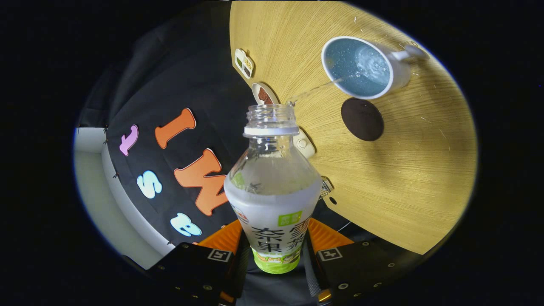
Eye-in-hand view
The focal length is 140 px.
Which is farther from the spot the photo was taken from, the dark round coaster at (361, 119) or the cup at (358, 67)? The dark round coaster
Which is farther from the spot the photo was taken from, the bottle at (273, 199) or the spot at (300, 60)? The spot at (300, 60)
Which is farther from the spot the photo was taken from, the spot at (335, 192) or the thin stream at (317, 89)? The spot at (335, 192)
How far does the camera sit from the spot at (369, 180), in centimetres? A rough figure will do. 32 centimetres
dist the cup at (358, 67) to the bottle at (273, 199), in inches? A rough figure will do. 8 inches
